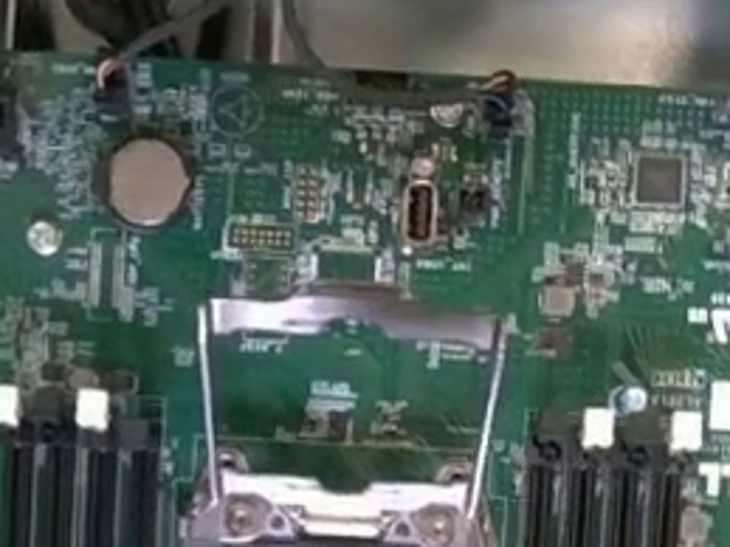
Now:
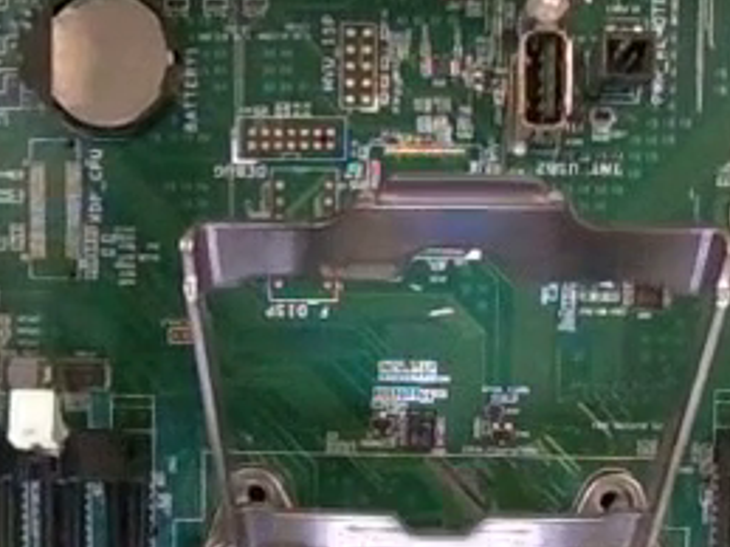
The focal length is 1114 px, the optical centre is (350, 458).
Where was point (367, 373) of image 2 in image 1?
[304, 389]
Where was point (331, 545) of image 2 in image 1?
[276, 498]
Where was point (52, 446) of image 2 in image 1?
[101, 427]
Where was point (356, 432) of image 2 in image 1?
[295, 427]
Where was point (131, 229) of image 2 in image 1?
[155, 290]
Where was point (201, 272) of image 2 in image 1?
[208, 328]
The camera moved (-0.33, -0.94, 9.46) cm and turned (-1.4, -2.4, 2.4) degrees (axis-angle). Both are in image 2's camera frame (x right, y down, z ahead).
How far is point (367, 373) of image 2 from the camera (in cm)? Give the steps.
Match in image 1: (304, 389)
Lens distortion: small
With the camera's turn undone = (304, 389) rotated by (1.4, 2.4, -2.4) degrees = (347, 363)
Shift in x = 347 - 367 = -20 px
Pixels from centre = 347 - 350 = -3 px
Depth = (focal length * move right - pixels from centre * move ahead) / shift = (1114 * (-0.33) - (-3) * 9.46) / (-20) = (-367.62 - (-28.38)) / (-20) = -339.24 / (-20) = 17.0 cm
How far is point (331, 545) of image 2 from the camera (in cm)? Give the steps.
Match in image 1: (276, 498)
Lens distortion: small
With the camera's turn undone = (276, 498) rotated by (1.4, 2.4, -2.4) degrees = (324, 473)
Shift in y = 473 - 545 = -72 px
Pixels from centre = 473 - 458 = 15 px
Depth = (focal length * move down - pixels from centre * move ahead) / shift = (1114 * (-0.94) - 15 * 9.46) / (-72) = (-1047.16 - 141.9) / (-72) = -1189.06 / (-72) = 16.5 cm
